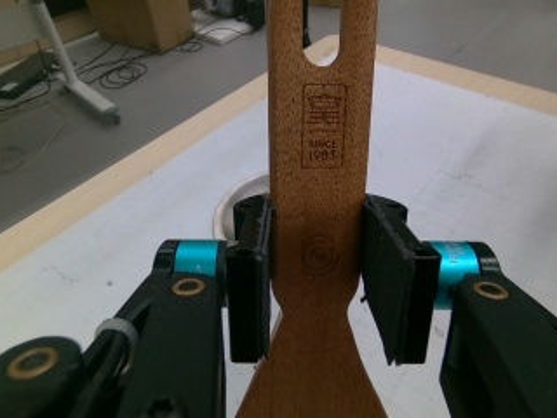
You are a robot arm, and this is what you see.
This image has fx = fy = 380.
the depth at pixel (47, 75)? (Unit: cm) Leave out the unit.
194.6
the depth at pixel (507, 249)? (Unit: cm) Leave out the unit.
34.9
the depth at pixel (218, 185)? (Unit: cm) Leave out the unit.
42.3
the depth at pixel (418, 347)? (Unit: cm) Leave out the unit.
7.5
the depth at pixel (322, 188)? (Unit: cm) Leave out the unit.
9.3
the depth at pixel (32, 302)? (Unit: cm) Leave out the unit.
32.9
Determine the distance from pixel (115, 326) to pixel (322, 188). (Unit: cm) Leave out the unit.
5.4
